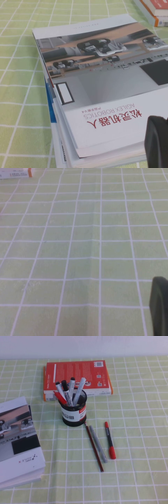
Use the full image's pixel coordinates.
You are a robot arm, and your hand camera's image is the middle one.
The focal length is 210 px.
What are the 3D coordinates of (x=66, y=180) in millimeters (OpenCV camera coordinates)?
(-41, -165, 493)

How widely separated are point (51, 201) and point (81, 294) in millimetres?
237

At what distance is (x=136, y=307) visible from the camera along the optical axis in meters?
0.246

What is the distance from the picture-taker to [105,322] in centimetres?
23.4

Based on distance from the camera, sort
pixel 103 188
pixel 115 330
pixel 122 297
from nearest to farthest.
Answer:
pixel 115 330
pixel 122 297
pixel 103 188

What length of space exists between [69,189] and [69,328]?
321mm

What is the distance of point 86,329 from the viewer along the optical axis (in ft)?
0.755

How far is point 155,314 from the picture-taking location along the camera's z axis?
11.3 cm

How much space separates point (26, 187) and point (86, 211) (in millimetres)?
169

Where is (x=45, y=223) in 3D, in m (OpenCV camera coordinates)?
(-0.068, -0.051, 0.378)

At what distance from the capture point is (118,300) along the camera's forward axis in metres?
0.255

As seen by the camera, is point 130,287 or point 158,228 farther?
point 158,228

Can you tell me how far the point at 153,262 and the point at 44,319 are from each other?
0.166m

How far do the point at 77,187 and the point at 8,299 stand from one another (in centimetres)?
29.6

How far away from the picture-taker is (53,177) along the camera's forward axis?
511 mm

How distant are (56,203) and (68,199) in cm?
2.6

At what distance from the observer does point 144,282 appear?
273 millimetres

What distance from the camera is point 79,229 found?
359 millimetres

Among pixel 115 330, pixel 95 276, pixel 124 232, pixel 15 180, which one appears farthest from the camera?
pixel 15 180

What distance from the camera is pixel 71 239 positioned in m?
0.342

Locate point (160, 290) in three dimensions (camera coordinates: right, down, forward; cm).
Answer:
(3.7, 1.9, 10.3)

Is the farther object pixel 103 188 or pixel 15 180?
pixel 15 180

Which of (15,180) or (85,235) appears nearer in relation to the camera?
(85,235)
